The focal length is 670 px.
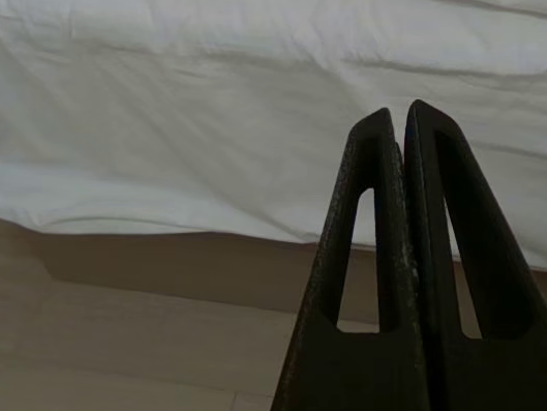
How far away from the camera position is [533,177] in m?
0.581

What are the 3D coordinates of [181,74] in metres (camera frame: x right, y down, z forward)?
(-0.080, -0.118, 0.612)

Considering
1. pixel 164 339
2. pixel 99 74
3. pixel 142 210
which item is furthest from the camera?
pixel 164 339

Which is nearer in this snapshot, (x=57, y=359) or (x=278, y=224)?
(x=278, y=224)

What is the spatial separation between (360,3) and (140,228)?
344 millimetres

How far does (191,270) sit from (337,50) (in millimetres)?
538

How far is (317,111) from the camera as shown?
60.0 centimetres

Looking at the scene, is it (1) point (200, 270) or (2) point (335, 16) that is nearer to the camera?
(2) point (335, 16)

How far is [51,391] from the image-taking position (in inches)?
38.81

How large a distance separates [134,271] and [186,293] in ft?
0.275

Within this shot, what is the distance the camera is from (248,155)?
2.138 feet

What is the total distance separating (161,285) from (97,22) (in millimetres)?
515

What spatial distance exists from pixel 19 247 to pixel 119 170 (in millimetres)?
477

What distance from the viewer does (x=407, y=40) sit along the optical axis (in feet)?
1.791

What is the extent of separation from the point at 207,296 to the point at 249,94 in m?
0.490

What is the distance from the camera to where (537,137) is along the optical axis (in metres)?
0.555

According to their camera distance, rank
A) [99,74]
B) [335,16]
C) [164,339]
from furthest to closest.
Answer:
1. [164,339]
2. [99,74]
3. [335,16]

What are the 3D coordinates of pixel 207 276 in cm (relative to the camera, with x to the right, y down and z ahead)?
(-9.3, 10.3, 101.8)

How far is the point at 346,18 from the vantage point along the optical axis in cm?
55.9

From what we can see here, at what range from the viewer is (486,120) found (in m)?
0.560

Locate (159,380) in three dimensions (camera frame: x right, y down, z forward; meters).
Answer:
(-0.152, 0.239, 0.971)

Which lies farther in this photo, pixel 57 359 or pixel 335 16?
pixel 57 359

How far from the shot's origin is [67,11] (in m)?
0.619
